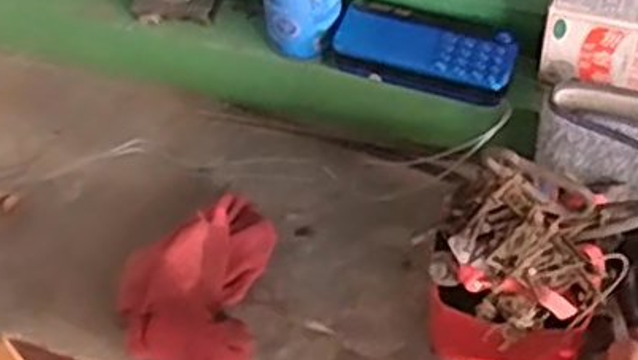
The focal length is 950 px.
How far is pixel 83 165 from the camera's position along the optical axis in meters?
0.69

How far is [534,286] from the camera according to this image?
0.52 meters

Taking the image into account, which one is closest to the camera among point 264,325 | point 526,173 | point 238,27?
point 526,173

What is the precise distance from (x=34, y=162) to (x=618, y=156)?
41.4cm

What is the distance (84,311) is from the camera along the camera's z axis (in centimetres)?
63.5

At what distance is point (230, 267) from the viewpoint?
62.7cm

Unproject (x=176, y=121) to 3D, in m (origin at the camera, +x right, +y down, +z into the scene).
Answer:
(-0.106, -0.044, 0.714)

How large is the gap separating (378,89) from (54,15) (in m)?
0.24

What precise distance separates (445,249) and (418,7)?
0.619 feet

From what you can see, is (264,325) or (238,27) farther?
(238,27)

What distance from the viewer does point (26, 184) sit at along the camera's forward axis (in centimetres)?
68.6

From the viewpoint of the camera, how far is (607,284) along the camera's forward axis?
53.4 centimetres

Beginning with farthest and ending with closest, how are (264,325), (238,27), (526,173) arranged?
(238,27) → (264,325) → (526,173)

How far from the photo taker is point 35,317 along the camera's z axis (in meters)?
0.63

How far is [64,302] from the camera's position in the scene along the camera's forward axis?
2.104 ft

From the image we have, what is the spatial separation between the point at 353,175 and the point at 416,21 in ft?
0.38

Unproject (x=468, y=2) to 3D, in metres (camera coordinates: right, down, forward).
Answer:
(0.101, -0.120, 0.637)

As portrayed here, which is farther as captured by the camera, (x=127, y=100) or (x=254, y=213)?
(x=127, y=100)

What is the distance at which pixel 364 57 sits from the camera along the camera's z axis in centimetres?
62.3

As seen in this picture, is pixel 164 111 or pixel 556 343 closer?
pixel 556 343

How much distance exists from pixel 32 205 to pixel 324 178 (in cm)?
20.9

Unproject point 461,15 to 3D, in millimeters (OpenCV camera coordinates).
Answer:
(96, -112, 641)

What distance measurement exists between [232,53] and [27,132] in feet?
0.56
